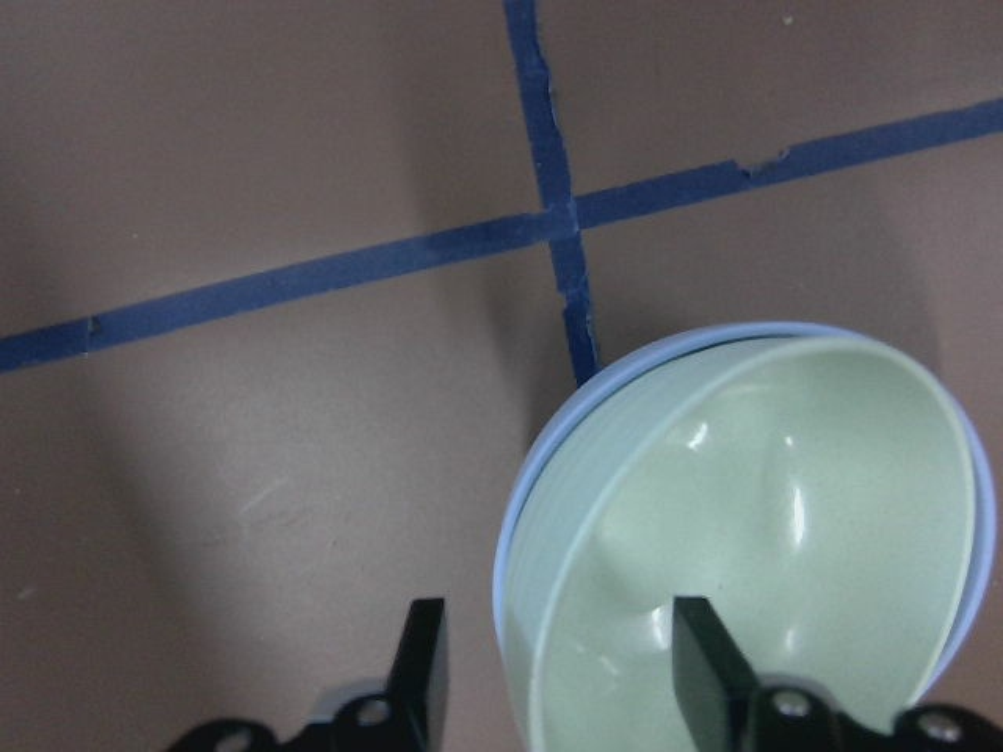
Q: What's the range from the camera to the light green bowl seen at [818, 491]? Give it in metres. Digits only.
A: 0.218
